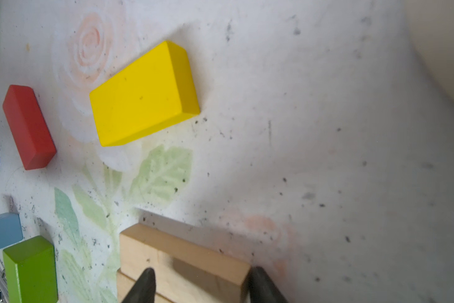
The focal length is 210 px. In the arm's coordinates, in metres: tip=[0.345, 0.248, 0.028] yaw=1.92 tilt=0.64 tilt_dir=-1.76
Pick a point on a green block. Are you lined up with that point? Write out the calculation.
Green block: pixel (29, 262)
Where the gripper would land if lowered vertically: (201, 279)
Error right in the image ≈ -0.173 m
Error up in the image ≈ -0.046 m (as if seen from straight overhead; perspective puts the point's pixel above the landing spot)
Image right, in the arm's axes = (cos(yaw), sin(yaw)) = (cos(1.92), sin(1.92)) = (-0.342, 0.940)
Image up, in the arm's axes = (-sin(yaw), cos(yaw)) = (-0.940, -0.342)
Move = error right × image right + error up × image up = -0.173 × (-0.342, 0.940) + (-0.046) × (-0.940, -0.342) = (0.102, -0.147) m
Target = tip + move = (0.345, 0.248) + (0.102, -0.147) = (0.447, 0.101) m
Length of the move = √(0.102² + (-0.147)²) = 0.179 m
Lined up (within 0.02 m)? 0.179 ≥ 0.02, so no
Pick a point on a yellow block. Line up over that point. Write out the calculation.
Yellow block: pixel (145, 100)
Where the gripper would land if lowered vertically: (201, 279)
Error right in the image ≈ -0.030 m
Error up in the image ≈ 0.076 m
Image right, in the arm's axes = (cos(yaw), sin(yaw)) = (cos(1.92), sin(1.92)) = (-0.342, 0.940)
Image up, in the arm's axes = (-sin(yaw), cos(yaw)) = (-0.940, -0.342)
Move = error right × image right + error up × image up = -0.030 × (-0.342, 0.940) + 0.076 × (-0.940, -0.342) = (-0.061, -0.054) m
Target = tip + move = (0.345, 0.248) + (-0.061, -0.054) = (0.284, 0.194) m
Length of the move = √((-0.061)² + (-0.054)²) = 0.081 m
Lined up to begin with (within 0.02 m)? 0.081 ≥ 0.02, so no
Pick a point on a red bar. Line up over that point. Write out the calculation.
Red bar: pixel (32, 136)
Where the gripper would land if lowered vertically: (201, 279)
Error right in the image ≈ -0.156 m
Error up in the image ≈ 0.058 m
Image right, in the arm's axes = (cos(yaw), sin(yaw)) = (cos(1.92), sin(1.92)) = (-0.342, 0.940)
Image up, in the arm's axes = (-sin(yaw), cos(yaw)) = (-0.940, -0.342)
Move = error right × image right + error up × image up = -0.156 × (-0.342, 0.940) + 0.058 × (-0.940, -0.342) = (-0.001, -0.166) m
Target = tip + move = (0.345, 0.248) + (-0.001, -0.166) = (0.344, 0.082) m
Length of the move = √((-0.001)² + (-0.166)²) = 0.166 m
Lined up to begin with (within 0.02 m)? 0.166 ≥ 0.02, so no
